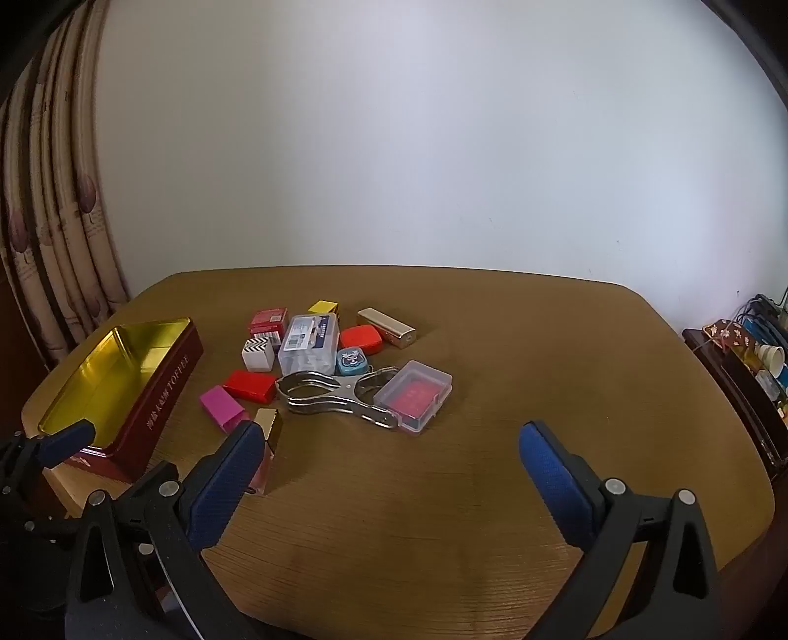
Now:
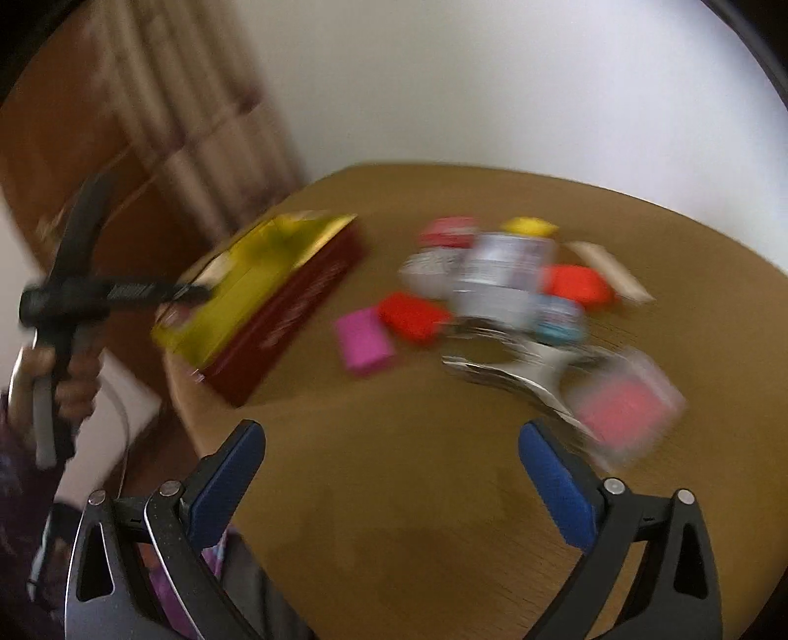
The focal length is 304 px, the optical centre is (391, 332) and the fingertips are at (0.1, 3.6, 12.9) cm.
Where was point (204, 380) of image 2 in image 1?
[107, 458]
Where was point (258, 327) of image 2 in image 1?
[139, 413]
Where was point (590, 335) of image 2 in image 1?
[377, 363]
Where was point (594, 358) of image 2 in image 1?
[384, 373]
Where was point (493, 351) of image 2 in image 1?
[316, 390]
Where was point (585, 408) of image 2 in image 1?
[387, 403]
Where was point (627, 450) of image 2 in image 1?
[421, 417]
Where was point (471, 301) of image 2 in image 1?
[293, 363]
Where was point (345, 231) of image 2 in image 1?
[188, 330]
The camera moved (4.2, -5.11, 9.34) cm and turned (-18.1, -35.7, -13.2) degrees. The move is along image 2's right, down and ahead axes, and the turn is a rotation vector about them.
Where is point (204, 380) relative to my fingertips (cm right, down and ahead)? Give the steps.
In image 1: (107, 458)
Lens distortion: too large to triangulate
Depth ≈ 22.1 cm
Right of the camera ≈ -15.9 cm
Down from the camera ≈ 4.1 cm
From the fingertips = (right, down, depth) - fingertips = (-15.9, 4.1, 22.1) - (0.1, 3.6, 12.9) = (-16.0, 0.5, 9.2) cm
Between the fingers? no
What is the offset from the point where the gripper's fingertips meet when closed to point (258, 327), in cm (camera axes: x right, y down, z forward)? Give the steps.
In image 1: (139, 413)
Lens distortion: too large to triangulate
Depth ≈ 25.9 cm
Right of the camera ≈ -12.2 cm
Down from the camera ≈ -0.5 cm
From the fingertips = (right, down, depth) - fingertips = (-12.2, -0.5, 25.9) - (0.1, 3.6, 12.9) = (-12.3, -4.1, 13.0) cm
Between the fingers? no
